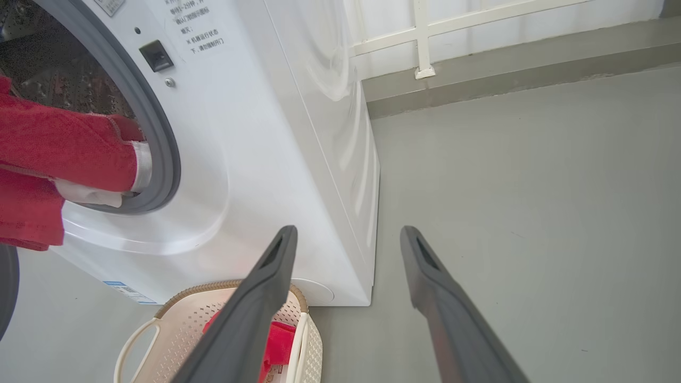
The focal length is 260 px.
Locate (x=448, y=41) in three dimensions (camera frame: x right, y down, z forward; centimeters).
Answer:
(42.0, -66.7, 101.0)

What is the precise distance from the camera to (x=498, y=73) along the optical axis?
0.852 m

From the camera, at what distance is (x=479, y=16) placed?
0.882 meters

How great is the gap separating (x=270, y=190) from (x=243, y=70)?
119 mm

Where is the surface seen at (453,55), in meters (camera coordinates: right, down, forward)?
(0.455, -0.636, 1.045)

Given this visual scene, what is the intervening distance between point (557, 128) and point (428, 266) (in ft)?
2.767

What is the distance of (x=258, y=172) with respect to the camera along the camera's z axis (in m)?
0.267

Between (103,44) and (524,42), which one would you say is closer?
(103,44)

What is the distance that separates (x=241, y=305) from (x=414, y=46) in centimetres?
118.5

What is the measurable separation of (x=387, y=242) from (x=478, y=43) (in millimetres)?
947

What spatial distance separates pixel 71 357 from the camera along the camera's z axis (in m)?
0.615

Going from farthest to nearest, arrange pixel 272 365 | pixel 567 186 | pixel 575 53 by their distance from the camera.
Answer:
pixel 575 53 → pixel 567 186 → pixel 272 365

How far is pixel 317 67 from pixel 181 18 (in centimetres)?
15.8

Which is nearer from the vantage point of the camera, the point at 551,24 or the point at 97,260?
the point at 97,260

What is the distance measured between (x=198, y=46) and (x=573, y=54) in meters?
1.121

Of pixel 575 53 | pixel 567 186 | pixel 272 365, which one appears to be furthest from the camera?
pixel 575 53

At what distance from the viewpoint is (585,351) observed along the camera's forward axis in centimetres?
34.8

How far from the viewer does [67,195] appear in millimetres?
297

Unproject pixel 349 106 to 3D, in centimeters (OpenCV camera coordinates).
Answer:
(1.6, -18.6, 45.6)

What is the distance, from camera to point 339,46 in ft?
1.409

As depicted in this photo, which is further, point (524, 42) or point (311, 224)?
point (524, 42)

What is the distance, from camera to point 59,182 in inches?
11.27

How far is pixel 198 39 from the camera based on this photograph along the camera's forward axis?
185mm
